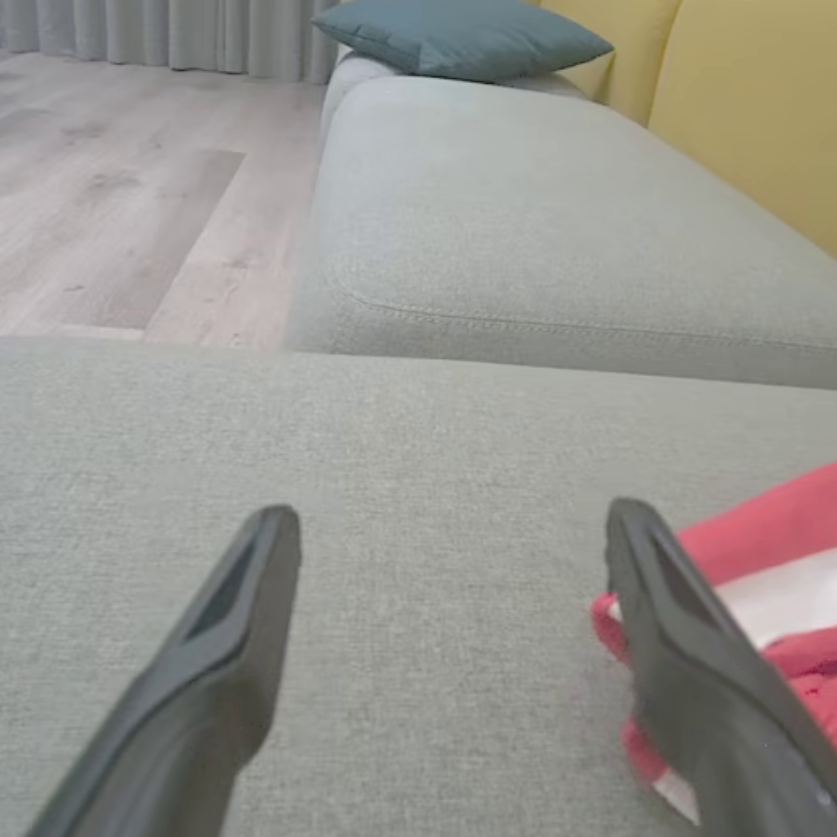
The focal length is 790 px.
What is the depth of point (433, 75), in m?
1.512
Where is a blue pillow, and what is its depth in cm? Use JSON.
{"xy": [486, 38], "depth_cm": 154.8}
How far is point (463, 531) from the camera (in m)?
0.300
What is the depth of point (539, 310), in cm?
61.8
